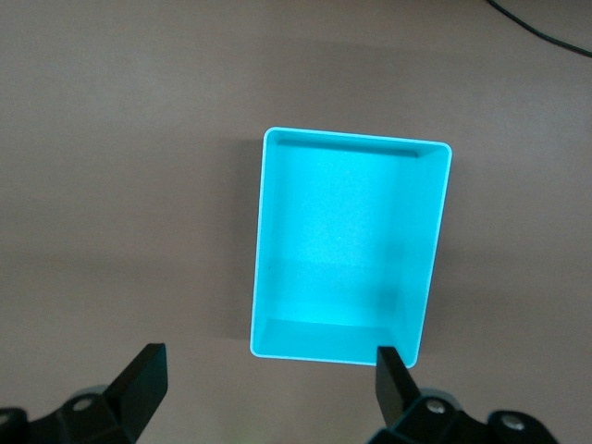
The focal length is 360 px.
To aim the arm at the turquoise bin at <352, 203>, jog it 4.0 in right and 1.8 in up.
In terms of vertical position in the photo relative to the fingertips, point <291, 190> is further up.
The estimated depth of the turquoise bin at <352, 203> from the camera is 22.4 in.
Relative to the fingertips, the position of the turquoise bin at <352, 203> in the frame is higher.
